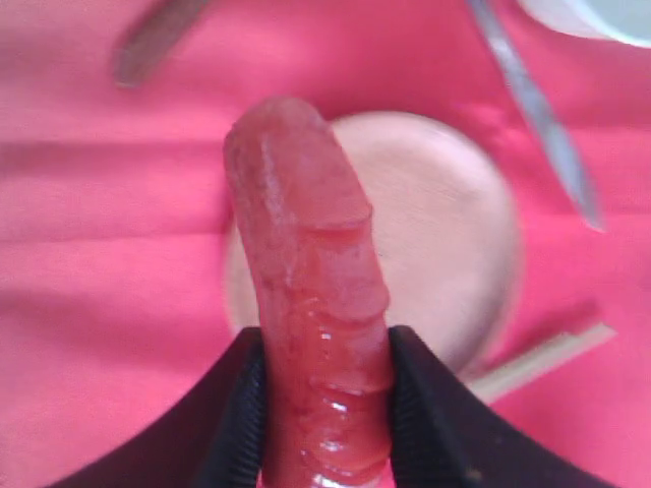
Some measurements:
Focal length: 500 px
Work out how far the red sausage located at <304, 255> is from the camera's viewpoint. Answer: Roughly 98mm.
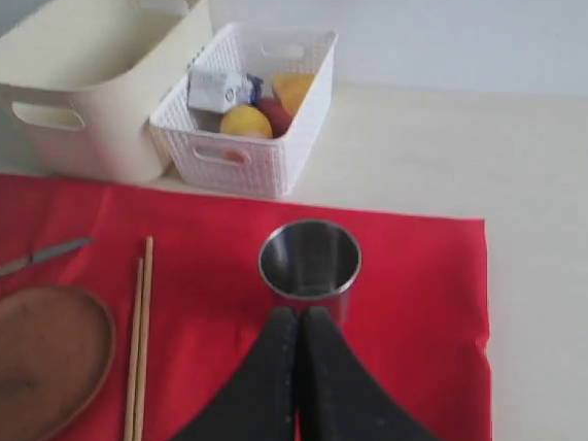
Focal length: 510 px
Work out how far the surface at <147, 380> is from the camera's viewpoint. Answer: Roughly 405mm.
